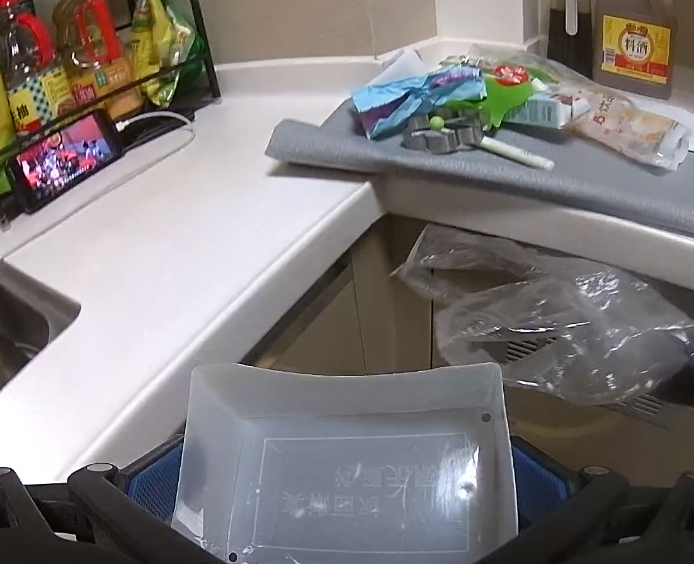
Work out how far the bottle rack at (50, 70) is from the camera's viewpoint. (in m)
0.467m.
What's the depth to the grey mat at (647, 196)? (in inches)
11.6in.
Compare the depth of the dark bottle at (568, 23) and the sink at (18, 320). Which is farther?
The dark bottle.
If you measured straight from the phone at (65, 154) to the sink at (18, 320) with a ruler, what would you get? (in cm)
28.1cm.
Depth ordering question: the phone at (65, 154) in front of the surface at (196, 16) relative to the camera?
Yes.
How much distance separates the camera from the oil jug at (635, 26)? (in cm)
54.5cm.
